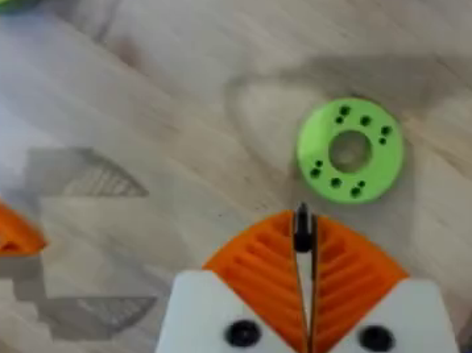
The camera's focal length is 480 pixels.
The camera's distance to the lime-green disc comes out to 16.5in.
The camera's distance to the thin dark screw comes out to 7.1in.
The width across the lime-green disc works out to 3.5in.
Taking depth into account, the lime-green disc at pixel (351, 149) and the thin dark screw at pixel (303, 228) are 9.7in apart.
